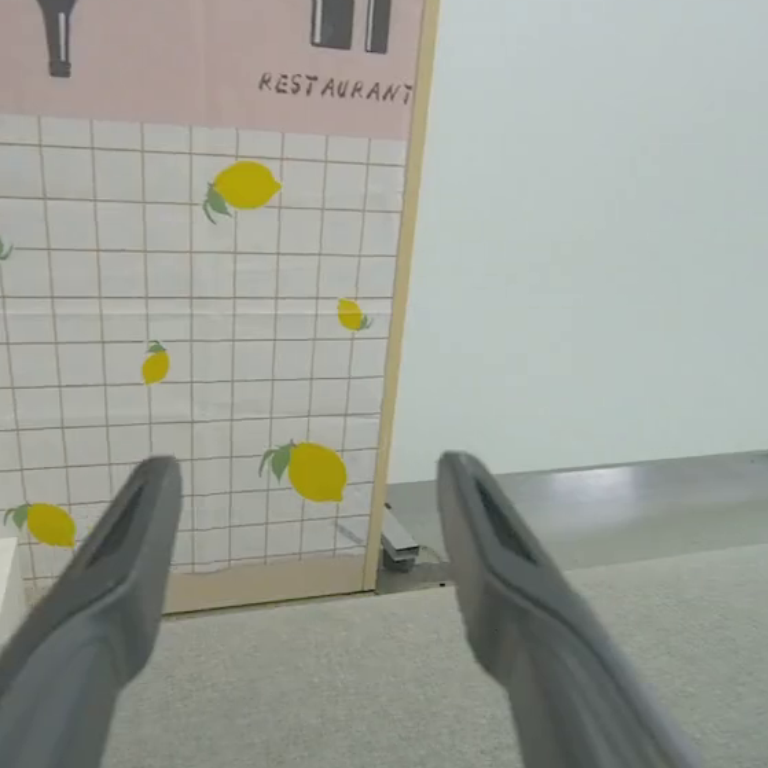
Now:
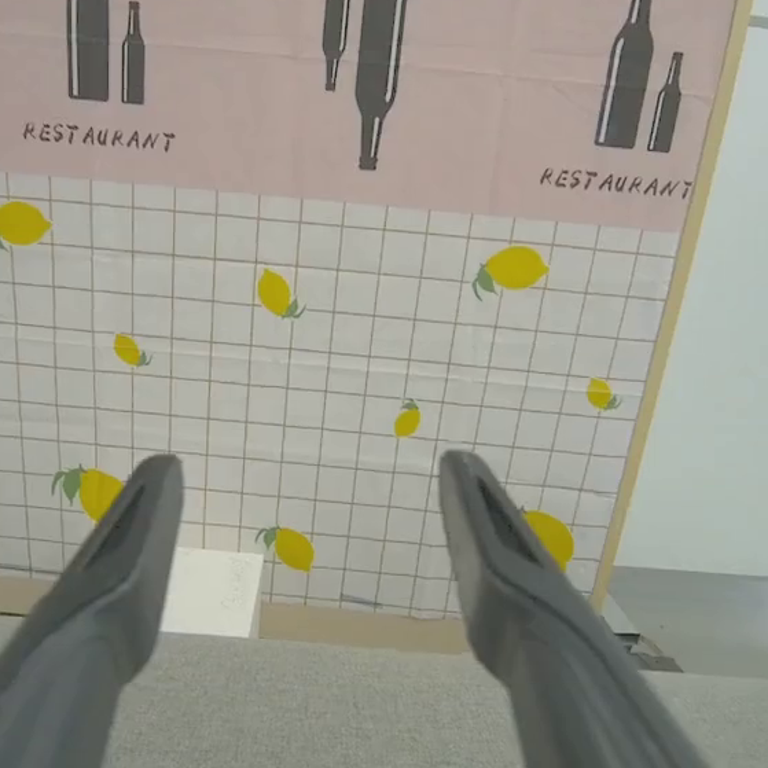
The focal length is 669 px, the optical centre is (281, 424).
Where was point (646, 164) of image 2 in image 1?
[365, 66]
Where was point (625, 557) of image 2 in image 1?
[397, 474]
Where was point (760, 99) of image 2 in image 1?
[473, 5]
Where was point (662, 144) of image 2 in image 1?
[379, 45]
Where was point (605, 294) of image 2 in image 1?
[341, 210]
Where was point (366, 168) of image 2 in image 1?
[58, 75]
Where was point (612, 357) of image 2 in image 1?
[357, 276]
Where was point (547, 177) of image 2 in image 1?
[266, 83]
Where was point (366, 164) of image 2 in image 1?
[58, 70]
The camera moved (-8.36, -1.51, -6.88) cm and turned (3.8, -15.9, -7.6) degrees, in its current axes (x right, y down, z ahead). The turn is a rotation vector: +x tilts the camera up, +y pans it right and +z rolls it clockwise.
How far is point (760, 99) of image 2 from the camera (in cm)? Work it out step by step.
In image 1: (473, 5)
Lens distortion: too large to triangulate
Depth ~ 89.0 cm
